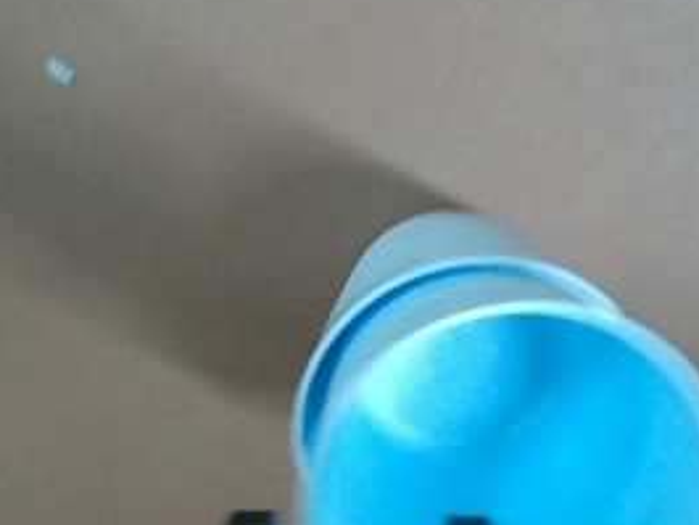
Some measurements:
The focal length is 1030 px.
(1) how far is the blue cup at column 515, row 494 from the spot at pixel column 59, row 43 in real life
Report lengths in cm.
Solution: 16.5 centimeters.
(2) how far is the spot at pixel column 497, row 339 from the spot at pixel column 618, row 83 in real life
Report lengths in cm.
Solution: 7.6 centimeters.
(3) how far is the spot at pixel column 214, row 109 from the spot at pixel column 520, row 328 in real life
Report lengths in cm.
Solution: 10.1 centimeters.
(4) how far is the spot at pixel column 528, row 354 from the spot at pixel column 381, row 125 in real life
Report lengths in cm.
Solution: 7.4 centimeters.
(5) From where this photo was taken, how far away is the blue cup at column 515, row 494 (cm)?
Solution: 25.8 centimeters.
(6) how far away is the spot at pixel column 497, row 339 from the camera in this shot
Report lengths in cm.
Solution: 27.7 centimeters.
